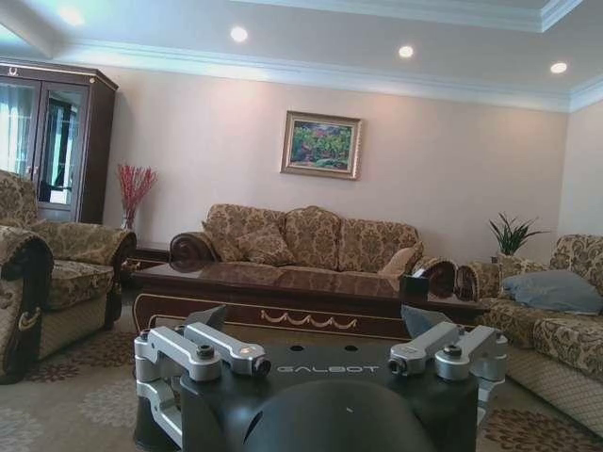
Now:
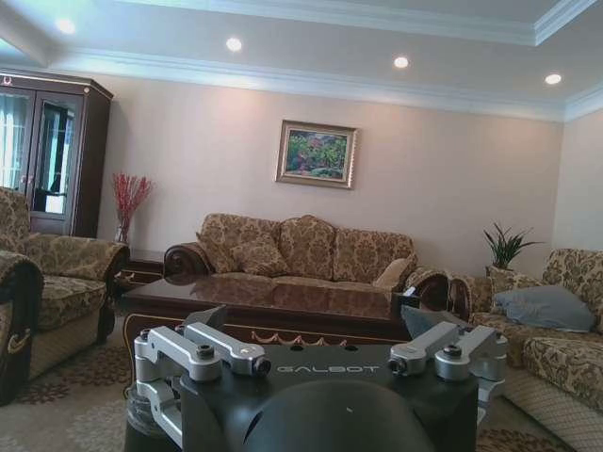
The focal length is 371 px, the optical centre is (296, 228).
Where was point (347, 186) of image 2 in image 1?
[352, 177]
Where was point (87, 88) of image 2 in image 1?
[92, 79]
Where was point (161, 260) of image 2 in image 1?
[167, 248]
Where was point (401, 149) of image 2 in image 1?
[406, 139]
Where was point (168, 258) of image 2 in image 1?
[174, 246]
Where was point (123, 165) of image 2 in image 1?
[128, 156]
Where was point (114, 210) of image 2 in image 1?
[119, 201]
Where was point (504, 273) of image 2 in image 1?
[512, 259]
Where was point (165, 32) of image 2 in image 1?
[170, 22]
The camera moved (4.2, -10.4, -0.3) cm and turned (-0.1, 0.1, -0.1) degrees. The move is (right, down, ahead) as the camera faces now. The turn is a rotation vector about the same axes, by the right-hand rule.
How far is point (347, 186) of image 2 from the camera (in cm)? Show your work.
Same point in image 1: (352, 177)
Lens distortion: small
Without the rotation = (352, 177) rotated by (0.1, -0.1, 0.1) degrees = (351, 176)
Shift in y = 176 - 186 = -10 px
Pixels from centre = 176 - 228 = -52 px
Depth = (focal length · move down - pixels from centre · move ahead) / shift = (371 · (-10.4) - (-52) · (-0.3)) / (-10) = (-3858.4 - 15.6) / (-10) = -3874 / (-10) = 387.4 cm
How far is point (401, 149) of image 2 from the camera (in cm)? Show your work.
Same point in image 1: (406, 139)
Lens distortion: small
Without the rotation = (406, 139) rotated by (0.1, -0.1, 0.1) degrees = (405, 139)
Shift in y = 139 - 149 = -10 px
Pixels from centre = 139 - 228 = -89 px
Depth = (focal length · move down - pixels from centre · move ahead) / shift = (371 · (-10.4) - (-89) · (-0.3)) / (-10) = (-3858.4 - 26.7) / (-10) = -3885.1 / (-10) = 388.5 cm
